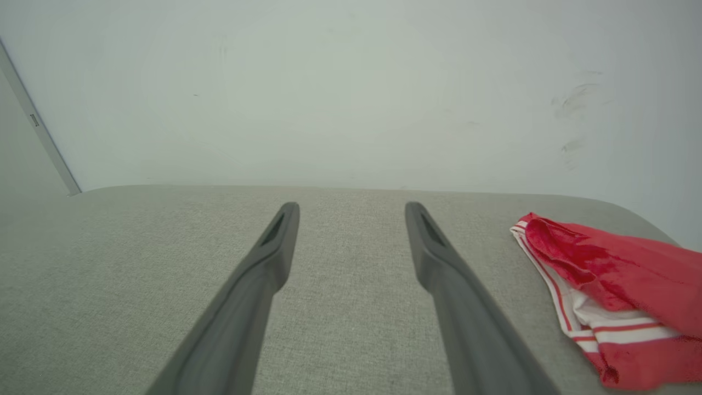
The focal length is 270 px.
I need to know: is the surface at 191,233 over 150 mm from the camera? Yep.
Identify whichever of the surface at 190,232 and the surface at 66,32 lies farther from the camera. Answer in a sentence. Between the surface at 190,232 and the surface at 66,32, the one lying at greater depth is the surface at 66,32.
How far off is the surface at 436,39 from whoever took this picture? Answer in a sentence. The estimated depth of the surface at 436,39 from the camera is 513 mm.
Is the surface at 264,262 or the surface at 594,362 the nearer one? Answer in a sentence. Of the surface at 264,262 and the surface at 594,362, the camera is closer to the surface at 264,262.
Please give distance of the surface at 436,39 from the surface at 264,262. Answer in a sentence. The straight-line distance between the surface at 436,39 and the surface at 264,262 is 574 mm.
